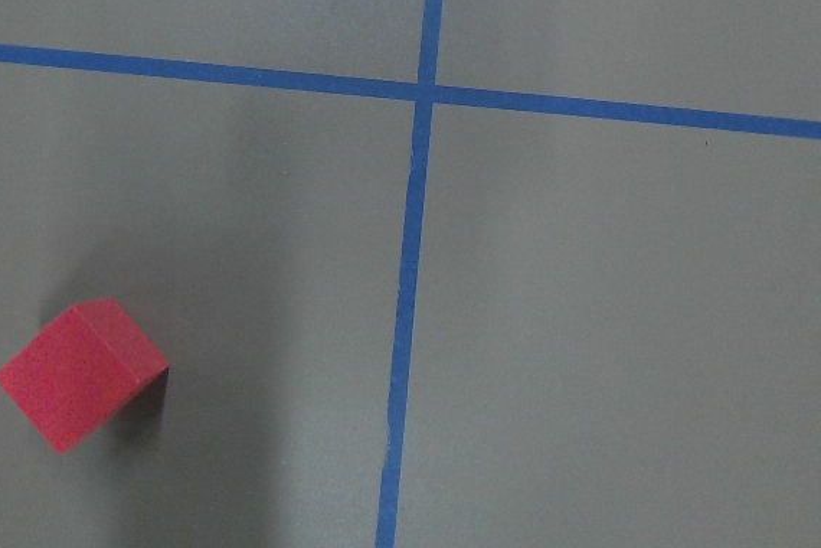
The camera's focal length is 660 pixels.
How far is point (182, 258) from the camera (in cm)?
36.8
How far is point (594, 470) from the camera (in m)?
0.37
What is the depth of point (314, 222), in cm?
37.1
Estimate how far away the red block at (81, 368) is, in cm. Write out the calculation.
True size: about 6.6 cm
Opposite edges: (28, 415), (134, 324)
Size in pixels = sqrt((134 - 28)^2 + (415 - 324)^2) = 140 px
Distance from the camera = focal length * true size / size in pixels = 660 * 6.6 / 140 = 31.1 cm
